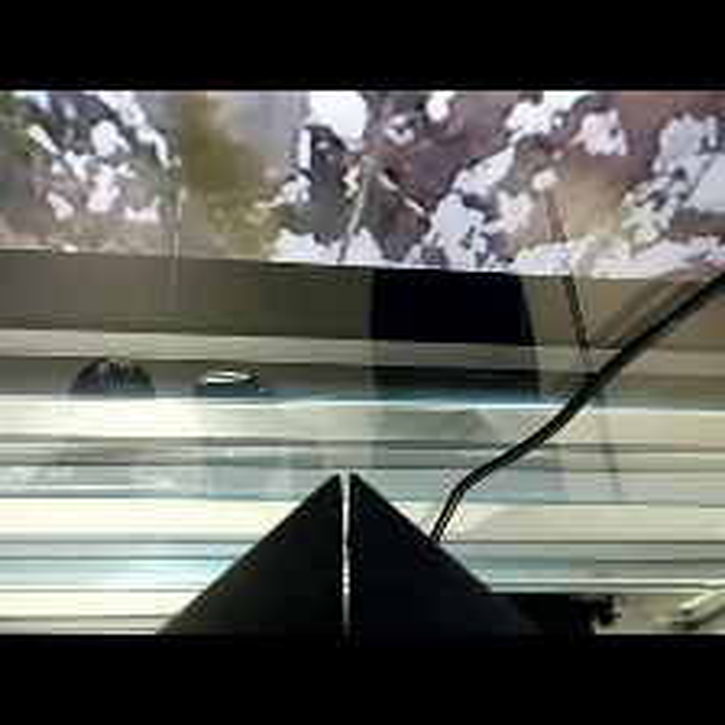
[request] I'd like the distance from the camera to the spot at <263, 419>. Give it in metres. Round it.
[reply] 0.55 metres
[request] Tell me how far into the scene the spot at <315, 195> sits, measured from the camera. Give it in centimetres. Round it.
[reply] 24 centimetres
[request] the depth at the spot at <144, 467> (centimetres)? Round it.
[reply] 55 centimetres
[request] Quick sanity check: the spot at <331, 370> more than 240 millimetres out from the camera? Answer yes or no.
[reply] yes
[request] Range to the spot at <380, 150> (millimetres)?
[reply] 230 millimetres
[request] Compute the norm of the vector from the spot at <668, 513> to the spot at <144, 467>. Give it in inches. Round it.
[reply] 16 inches
